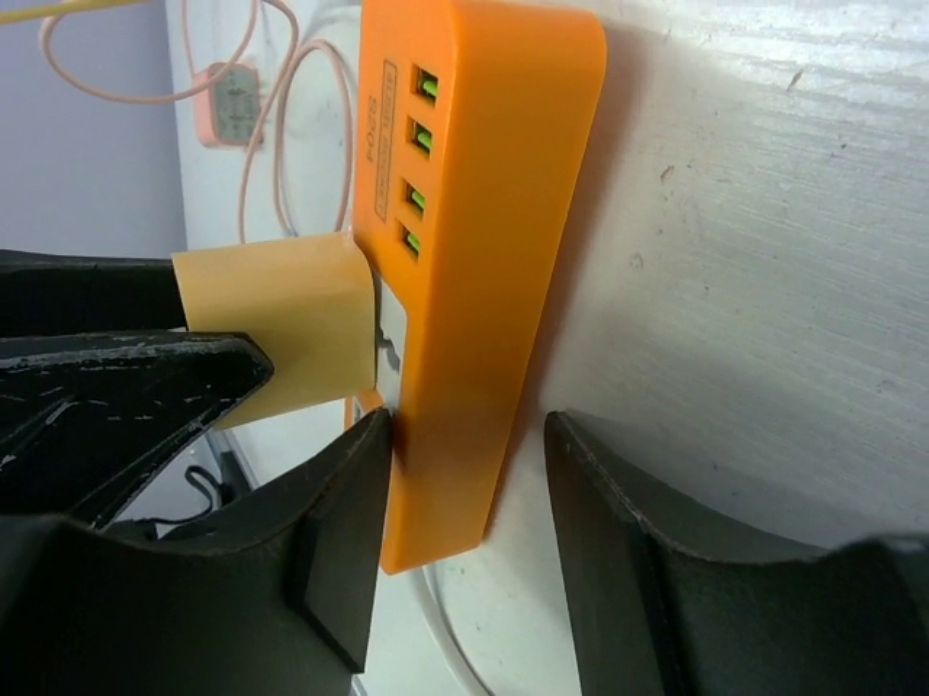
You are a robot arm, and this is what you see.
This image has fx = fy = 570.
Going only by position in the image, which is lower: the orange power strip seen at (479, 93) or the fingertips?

The fingertips.

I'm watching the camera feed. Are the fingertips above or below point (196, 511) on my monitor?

Above.

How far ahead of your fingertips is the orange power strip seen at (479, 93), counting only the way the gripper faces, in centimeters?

Approximately 1.3 centimeters.

